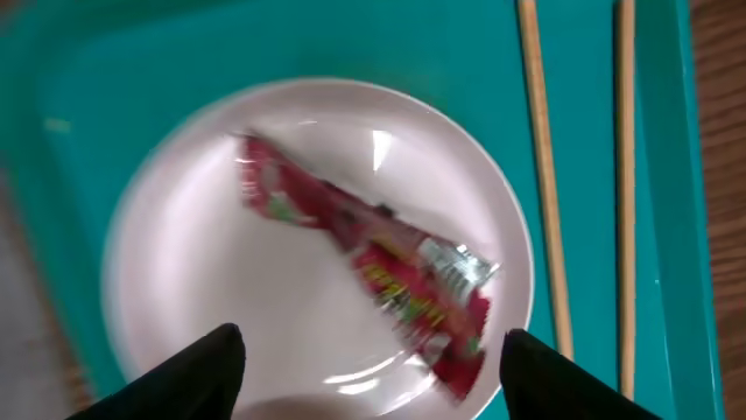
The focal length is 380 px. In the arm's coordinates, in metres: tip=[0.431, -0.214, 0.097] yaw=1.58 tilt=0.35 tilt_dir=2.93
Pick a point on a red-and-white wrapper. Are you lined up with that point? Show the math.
Red-and-white wrapper: pixel (373, 250)
Going straight down, the gripper lands at: (360, 282)
Offset right in the image ≈ 0.005 m
Offset up in the image ≈ 0.012 m
Image right, in the arm's axes = (cos(yaw), sin(yaw)) = (cos(1.58), sin(1.58)) = (-0.009, 1.000)
Image up, in the arm's axes = (-sin(yaw), cos(yaw)) = (-1.000, -0.009)
Move = offset right * image right + offset up * image up = 0.005 * (-0.009, 1.000) + 0.012 * (-1.000, -0.009) = (-0.012, 0.005) m
Goal = tip + move = (0.431, -0.214) + (-0.012, 0.005) = (0.419, -0.209) m
Distance to move = sqrt((-0.012)^2 + 0.005^2) = 0.013 m
Lined up (within 0.02 m)? 0.013 < 0.02, so yes
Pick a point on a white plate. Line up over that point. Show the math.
White plate: pixel (199, 257)
Going straight down, the gripper lands at: (360, 282)
Offset right in the image ≈ -0.074 m
Offset up in the image ≈ 0.002 m
Image right, in the arm's axes = (cos(yaw), sin(yaw)) = (cos(1.58), sin(1.58)) = (-0.009, 1.000)
Image up, in the arm's axes = (-sin(yaw), cos(yaw)) = (-1.000, -0.009)
Move = offset right * image right + offset up * image up = -0.074 * (-0.009, 1.000) + 0.002 * (-1.000, -0.009) = (-0.001, -0.074) m
Goal = tip + move = (0.431, -0.214) + (-0.001, -0.074) = (0.430, -0.288) m
Distance to move = sqrt((-0.001)^2 + (-0.074)^2) = 0.074 m
Lined up to begin with (within 0.02 m)? 0.074 >= 0.02, so no
